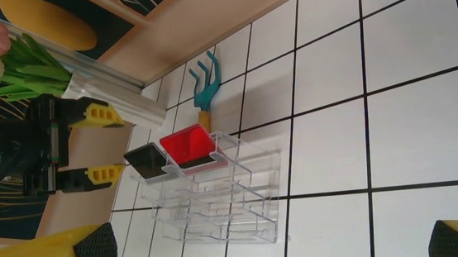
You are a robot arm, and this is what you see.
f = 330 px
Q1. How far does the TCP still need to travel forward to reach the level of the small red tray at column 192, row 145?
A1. 24.6 centimetres

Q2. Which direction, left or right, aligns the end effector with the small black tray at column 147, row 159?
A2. Left

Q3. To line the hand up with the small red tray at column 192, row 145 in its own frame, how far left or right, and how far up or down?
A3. 8.3 centimetres left and 11.6 centimetres down

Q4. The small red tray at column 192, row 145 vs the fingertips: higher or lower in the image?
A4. Higher

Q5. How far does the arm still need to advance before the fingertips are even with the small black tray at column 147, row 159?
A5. 29.0 centimetres

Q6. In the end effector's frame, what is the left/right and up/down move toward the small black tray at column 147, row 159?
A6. 15.6 centimetres left and 16.4 centimetres down

